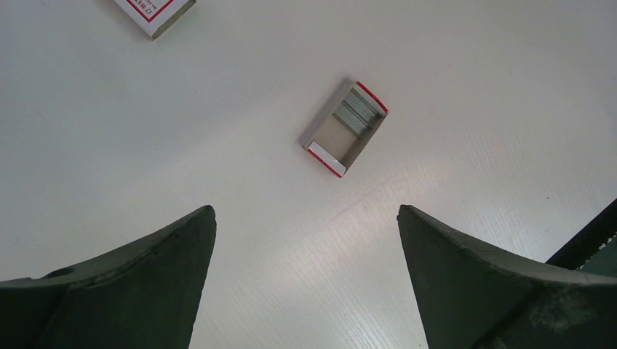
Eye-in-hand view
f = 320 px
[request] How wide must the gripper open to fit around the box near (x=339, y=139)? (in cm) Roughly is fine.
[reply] 4 cm
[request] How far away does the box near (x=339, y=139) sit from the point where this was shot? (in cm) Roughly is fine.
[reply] 25 cm
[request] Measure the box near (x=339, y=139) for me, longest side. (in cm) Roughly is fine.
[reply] 7 cm
